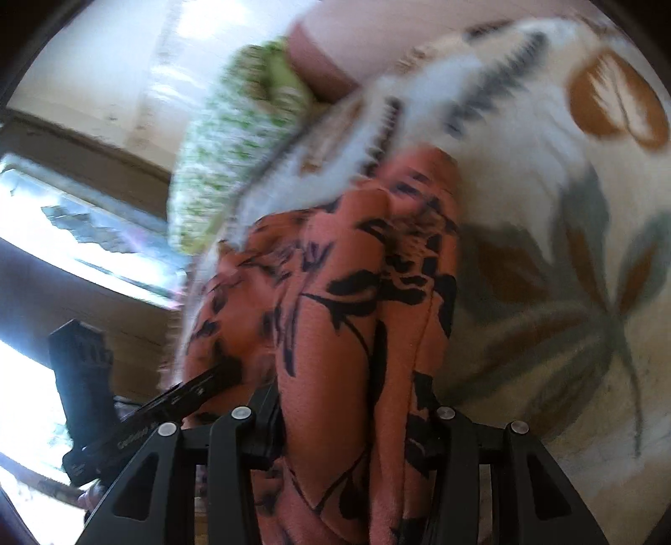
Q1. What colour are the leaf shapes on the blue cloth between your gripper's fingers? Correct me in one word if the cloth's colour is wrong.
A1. Orange

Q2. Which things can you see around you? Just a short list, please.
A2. Patterned cloths, a leaf-print cover, gripper fingers

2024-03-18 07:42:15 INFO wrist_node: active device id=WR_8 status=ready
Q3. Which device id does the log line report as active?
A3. The id is WR_8

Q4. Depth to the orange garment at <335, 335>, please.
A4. 3.1 inches

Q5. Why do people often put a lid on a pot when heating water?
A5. A lid traps heat and steam, so the water boils sooner.

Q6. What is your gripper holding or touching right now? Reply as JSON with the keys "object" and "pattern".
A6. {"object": "orange cloth", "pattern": "dark leaves"}

